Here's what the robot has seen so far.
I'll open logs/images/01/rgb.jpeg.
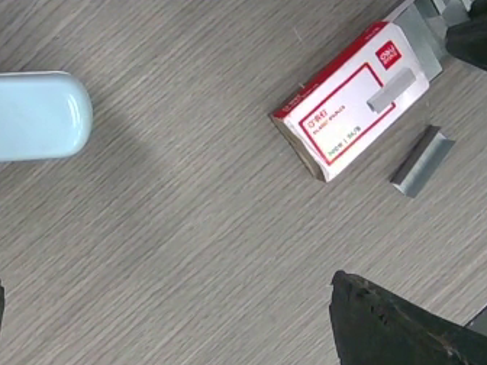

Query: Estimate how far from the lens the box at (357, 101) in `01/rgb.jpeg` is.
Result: Around 26.9cm
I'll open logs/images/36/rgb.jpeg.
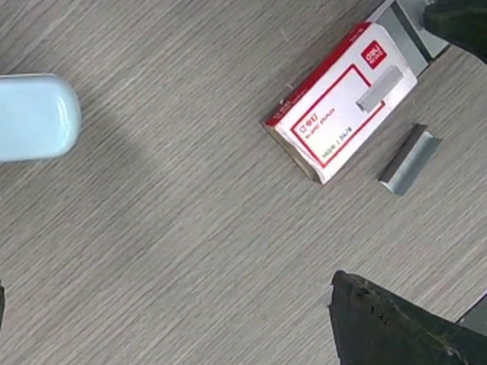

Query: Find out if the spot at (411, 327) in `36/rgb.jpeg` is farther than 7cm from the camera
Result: Yep
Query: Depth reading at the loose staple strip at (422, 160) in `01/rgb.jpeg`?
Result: Around 30.0cm
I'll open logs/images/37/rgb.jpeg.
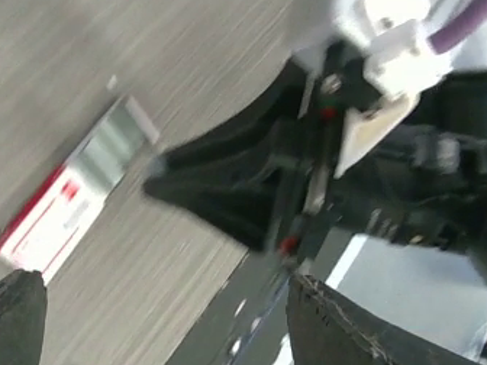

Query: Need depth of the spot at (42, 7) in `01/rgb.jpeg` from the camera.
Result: Around 22.3cm
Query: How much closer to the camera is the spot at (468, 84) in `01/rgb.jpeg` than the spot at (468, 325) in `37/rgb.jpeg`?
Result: 55.1cm
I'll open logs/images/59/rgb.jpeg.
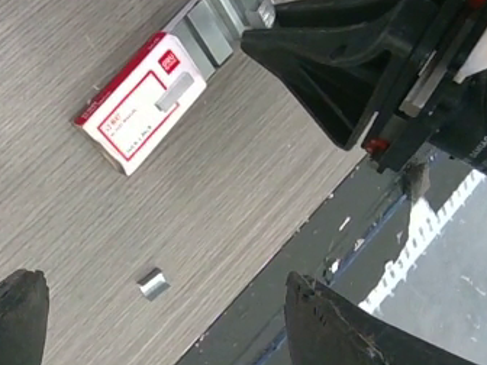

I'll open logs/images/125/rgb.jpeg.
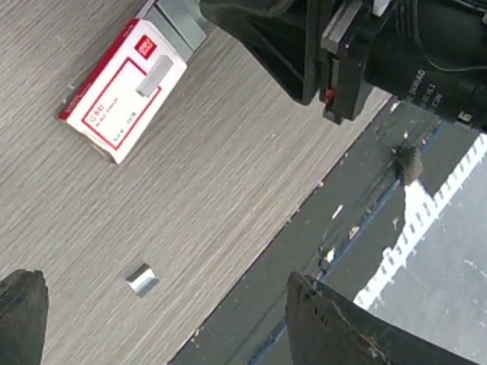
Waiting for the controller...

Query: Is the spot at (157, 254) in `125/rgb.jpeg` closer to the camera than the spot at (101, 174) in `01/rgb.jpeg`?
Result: Nope
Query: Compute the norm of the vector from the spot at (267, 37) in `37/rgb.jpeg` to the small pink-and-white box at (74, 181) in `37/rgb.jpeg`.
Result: Around 22.6cm
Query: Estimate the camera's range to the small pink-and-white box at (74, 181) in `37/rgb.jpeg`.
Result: Around 35.0cm
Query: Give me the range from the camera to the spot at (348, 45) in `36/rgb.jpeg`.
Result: Around 27.1cm
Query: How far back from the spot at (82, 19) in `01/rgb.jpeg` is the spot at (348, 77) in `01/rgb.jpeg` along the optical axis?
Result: Around 3.6cm
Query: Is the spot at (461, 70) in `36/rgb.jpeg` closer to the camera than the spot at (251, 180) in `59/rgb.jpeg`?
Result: Yep
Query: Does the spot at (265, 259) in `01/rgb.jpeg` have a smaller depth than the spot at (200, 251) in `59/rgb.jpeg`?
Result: Yep
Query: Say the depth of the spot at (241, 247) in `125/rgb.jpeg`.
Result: Around 38.4cm
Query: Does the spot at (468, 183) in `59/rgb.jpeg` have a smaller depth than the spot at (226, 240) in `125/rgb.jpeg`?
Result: Nope
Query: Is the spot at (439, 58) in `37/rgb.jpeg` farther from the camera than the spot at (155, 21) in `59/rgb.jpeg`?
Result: Nope
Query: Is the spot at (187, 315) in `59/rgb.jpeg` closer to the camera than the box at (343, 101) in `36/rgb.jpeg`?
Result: Nope
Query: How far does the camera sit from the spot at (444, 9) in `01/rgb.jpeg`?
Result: Around 28.7cm
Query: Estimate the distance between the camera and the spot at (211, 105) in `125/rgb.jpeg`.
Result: Around 34.8cm
